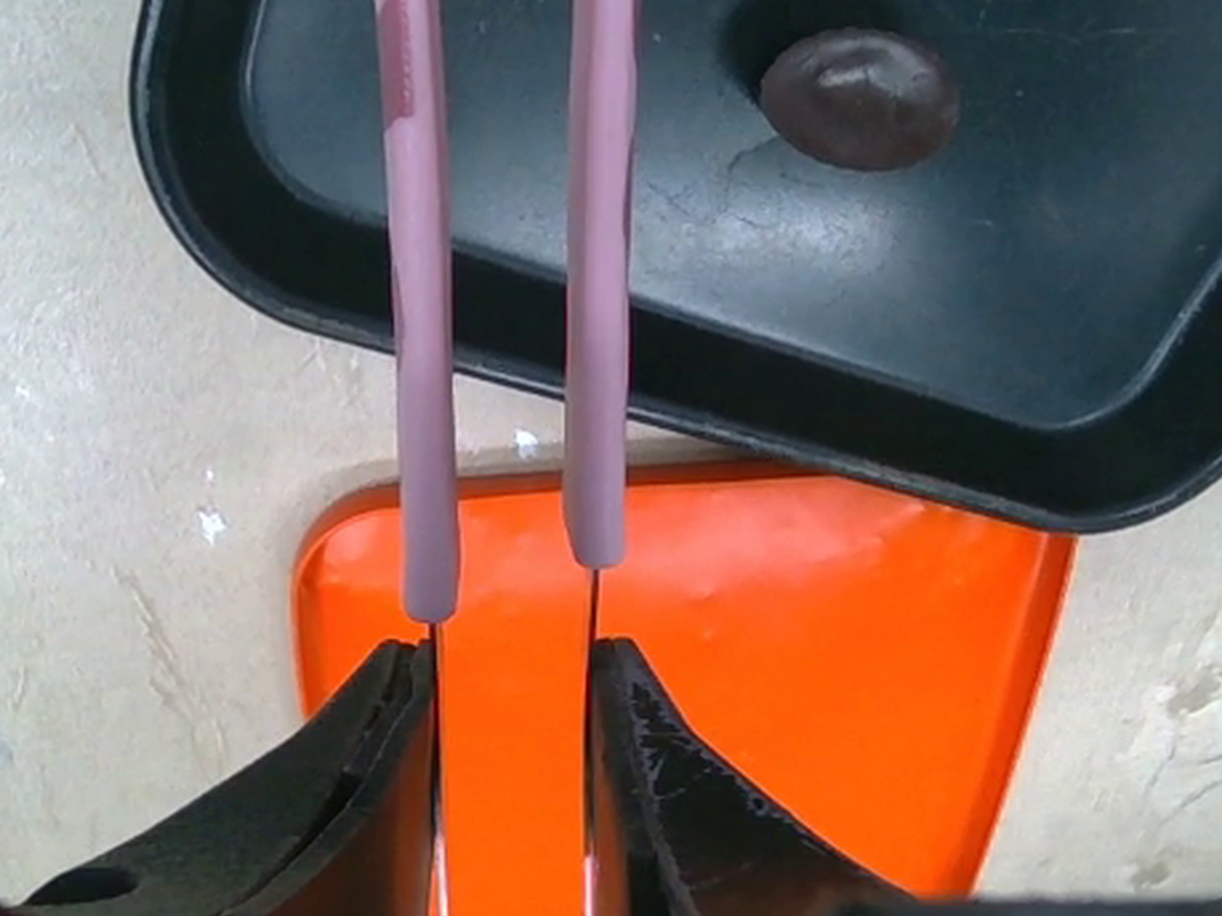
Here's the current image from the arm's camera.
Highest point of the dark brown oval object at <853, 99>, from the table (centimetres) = 2
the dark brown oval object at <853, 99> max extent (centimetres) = 4
